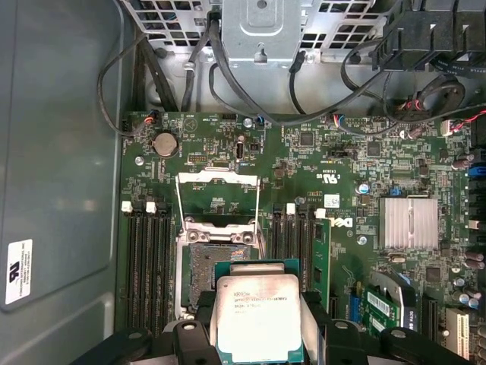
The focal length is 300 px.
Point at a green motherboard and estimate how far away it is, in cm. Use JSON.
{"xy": [332, 189], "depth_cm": 25.9}
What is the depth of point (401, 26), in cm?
18.8
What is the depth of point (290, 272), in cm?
16.0
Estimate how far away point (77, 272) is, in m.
0.207
